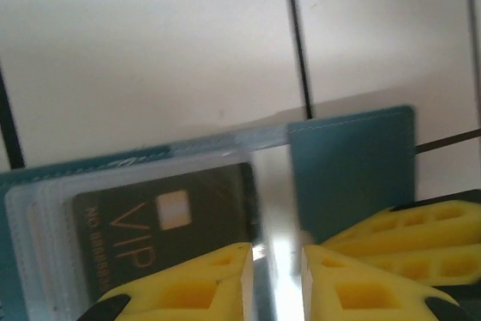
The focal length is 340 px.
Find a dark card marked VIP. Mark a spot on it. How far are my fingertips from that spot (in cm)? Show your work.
Where the fingertips would meet: pixel (277, 260), depth ≈ 9.4 cm
Dark card marked VIP: pixel (163, 221), depth ≈ 10.6 cm
Forward = object depth - fingertip depth = 10.6 - 9.4 = 1.2 cm
Right of the fingertips ≈ -3.6 cm
Down from the fingertips ≈ -0.8 cm
Straight-line distance = sqrt(forward^2 + right^2 + down^2) = sqrt(1.2^2 + (-3.6)^2 + (-0.8)^2) = 3.9 cm
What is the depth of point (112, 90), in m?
0.11
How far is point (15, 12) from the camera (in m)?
0.10
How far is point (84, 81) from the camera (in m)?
0.11
